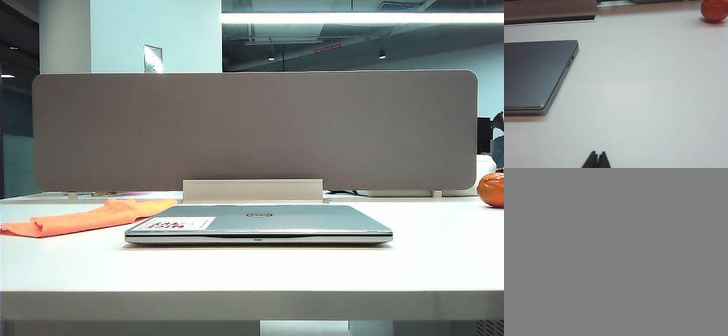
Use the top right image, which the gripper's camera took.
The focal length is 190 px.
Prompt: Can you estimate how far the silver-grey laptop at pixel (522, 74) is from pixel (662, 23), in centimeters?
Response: 39.9cm

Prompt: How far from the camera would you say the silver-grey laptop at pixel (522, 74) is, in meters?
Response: 0.358m

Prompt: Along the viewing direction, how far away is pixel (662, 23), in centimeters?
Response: 55.5cm

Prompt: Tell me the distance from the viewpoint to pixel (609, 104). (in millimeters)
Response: 302mm

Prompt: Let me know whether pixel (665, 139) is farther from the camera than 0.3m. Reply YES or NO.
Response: NO

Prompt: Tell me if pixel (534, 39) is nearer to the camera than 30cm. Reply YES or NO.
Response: NO

